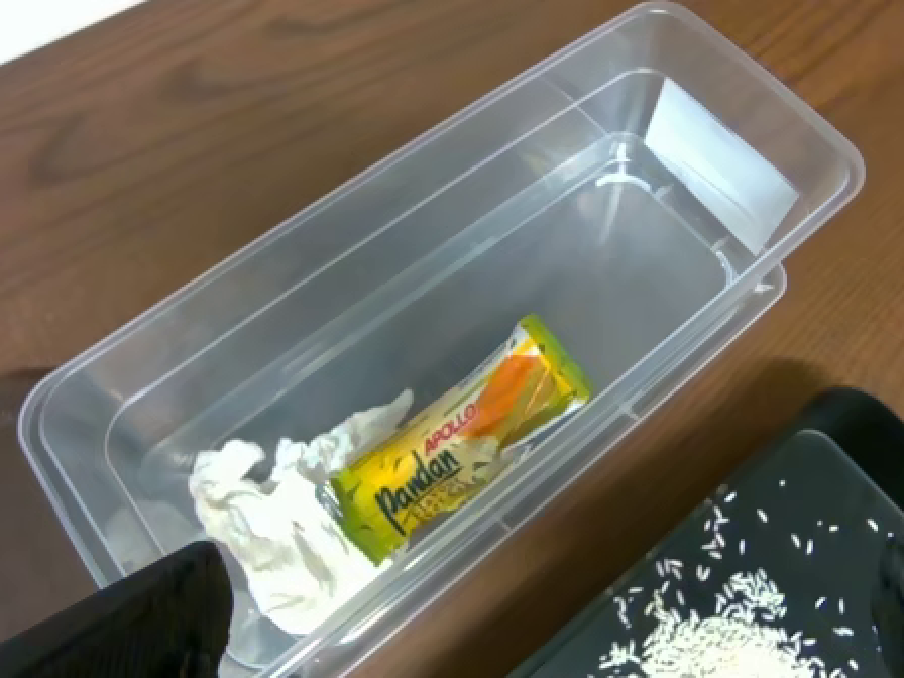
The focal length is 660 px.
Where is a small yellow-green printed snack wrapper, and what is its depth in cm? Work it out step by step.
Location: (430, 467)
Opposite edges: (346, 533), (564, 354)
Apparent size = √((564 − 346)² + (533 − 354)²) = 282 px
Actual size ≈ 13.1 cm
Depth = focal length × actual size ÷ apparent size = 660 × 13.1 ÷ 282 = 30.7 cm
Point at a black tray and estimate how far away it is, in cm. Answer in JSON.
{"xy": [848, 477], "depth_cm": 32.4}
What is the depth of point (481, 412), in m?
0.314
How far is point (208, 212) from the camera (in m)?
0.371
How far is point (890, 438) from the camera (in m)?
0.302
